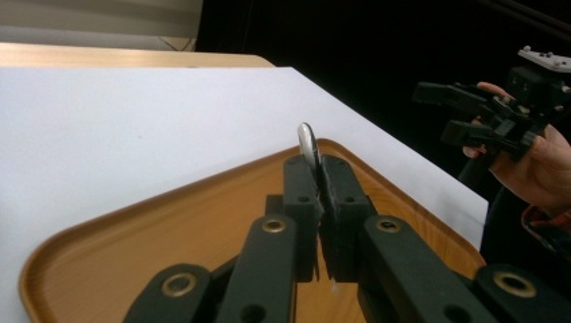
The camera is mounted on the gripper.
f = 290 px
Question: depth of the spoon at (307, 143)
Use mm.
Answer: Close to 118 mm.

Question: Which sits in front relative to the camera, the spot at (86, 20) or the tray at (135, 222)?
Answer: Should be the tray at (135, 222).

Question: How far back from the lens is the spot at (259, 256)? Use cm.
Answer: Somewhere near 6.1 cm.

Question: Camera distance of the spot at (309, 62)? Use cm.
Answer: Around 133.3 cm.

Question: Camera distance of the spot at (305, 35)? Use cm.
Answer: Roughly 131.2 cm.

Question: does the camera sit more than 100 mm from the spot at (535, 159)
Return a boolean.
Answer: true

